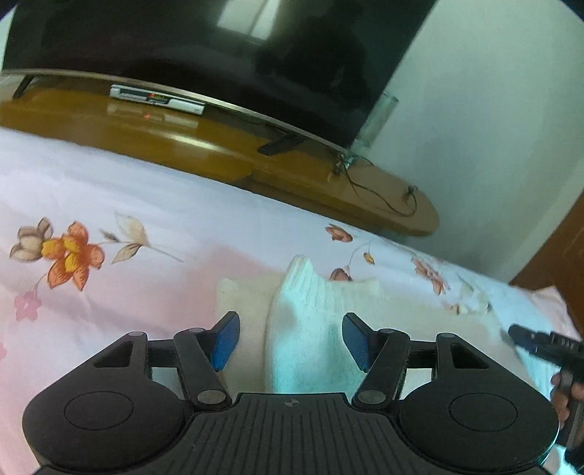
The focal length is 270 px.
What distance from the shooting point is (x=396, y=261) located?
0.30 meters

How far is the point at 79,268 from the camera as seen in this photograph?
0.12 metres

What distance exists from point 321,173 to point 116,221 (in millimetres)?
557

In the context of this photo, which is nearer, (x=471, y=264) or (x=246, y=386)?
(x=246, y=386)

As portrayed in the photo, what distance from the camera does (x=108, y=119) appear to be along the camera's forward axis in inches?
17.07

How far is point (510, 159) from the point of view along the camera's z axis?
3.097ft

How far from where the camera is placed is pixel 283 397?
63 mm

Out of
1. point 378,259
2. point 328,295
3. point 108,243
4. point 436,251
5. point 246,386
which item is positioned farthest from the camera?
point 436,251

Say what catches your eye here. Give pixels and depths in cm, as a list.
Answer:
- white garment [310,329]: 16.5 cm

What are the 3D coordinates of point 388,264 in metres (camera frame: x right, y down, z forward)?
(0.101, 0.011, 0.284)

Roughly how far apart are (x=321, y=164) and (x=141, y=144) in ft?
1.49

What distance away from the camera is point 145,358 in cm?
7.3

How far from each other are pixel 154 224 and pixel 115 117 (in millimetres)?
494

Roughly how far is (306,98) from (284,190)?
10.04 inches

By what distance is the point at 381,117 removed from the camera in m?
0.76

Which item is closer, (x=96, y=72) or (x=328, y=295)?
(x=328, y=295)

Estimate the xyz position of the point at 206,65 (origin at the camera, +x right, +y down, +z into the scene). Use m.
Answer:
(-0.211, -0.446, 0.502)

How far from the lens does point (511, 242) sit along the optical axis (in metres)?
1.29
